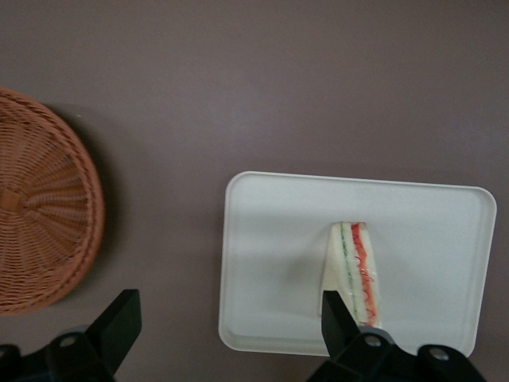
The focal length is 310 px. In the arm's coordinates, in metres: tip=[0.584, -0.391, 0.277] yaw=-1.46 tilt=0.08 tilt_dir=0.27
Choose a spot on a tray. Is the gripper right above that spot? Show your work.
Tray: at (270, 239)
Going straight down, the gripper lands at: (249, 214)
Offset right in the image ≈ 0.029 m
Offset up in the image ≈ -0.035 m
Image right, in the arm's axes = (cos(yaw), sin(yaw)) = (cos(-1.46), sin(-1.46)) = (0.111, -0.994)
Image up, in the arm's axes = (-sin(yaw), cos(yaw)) = (0.994, 0.111)
Move = offset right · image right + offset up · image up = 0.029 · (0.111, -0.994) + (-0.035) · (0.994, 0.111) = (-0.032, -0.033) m
Target = tip + move = (0.584, -0.391) + (-0.032, -0.033) = (0.552, -0.424) m
Distance to move = √((-0.032)² + (-0.033)²) = 0.046 m
Lined up (within 0.02 m)? 0.046 ≥ 0.02, so no
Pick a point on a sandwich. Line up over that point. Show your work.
Sandwich: at (355, 270)
Going straight down, the gripper lands at: (249, 214)
Offset right in the image ≈ 0.135 m
Offset up in the image ≈ -0.064 m
Image right, in the arm's axes = (cos(yaw), sin(yaw)) = (cos(-1.46), sin(-1.46)) = (0.111, -0.994)
Image up, in the arm's axes = (-sin(yaw), cos(yaw)) = (0.994, 0.111)
Move = offset right · image right + offset up · image up = 0.135 · (0.111, -0.994) + (-0.064) · (0.994, 0.111) = (-0.049, -0.141) m
Target = tip + move = (0.584, -0.391) + (-0.049, -0.141) = (0.535, -0.532) m
Distance to move = √((-0.049)² + (-0.141)²) = 0.149 m
Lined up to begin with (within 0.02 m)? 0.149 ≥ 0.02, so no
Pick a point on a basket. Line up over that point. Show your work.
Basket: at (44, 211)
Going straight down, the gripper lands at: (249, 214)
Offset right in the image ≈ -0.285 m
Offset up in the image ≈ 0.010 m
Image right, in the arm's axes = (cos(yaw), sin(yaw)) = (cos(-1.46), sin(-1.46)) = (0.111, -0.994)
Image up, in the arm's axes = (-sin(yaw), cos(yaw)) = (0.994, 0.111)
Move = offset right · image right + offset up · image up = -0.285 · (0.111, -0.994) + 0.010 · (0.994, 0.111) = (-0.022, 0.284) m
Target = tip + move = (0.584, -0.391) + (-0.022, 0.284) = (0.562, -0.107) m
Distance to move = √((-0.022)² + 0.284²) = 0.285 m
Lined up to begin with (within 0.02 m)? 0.285 ≥ 0.02, so no
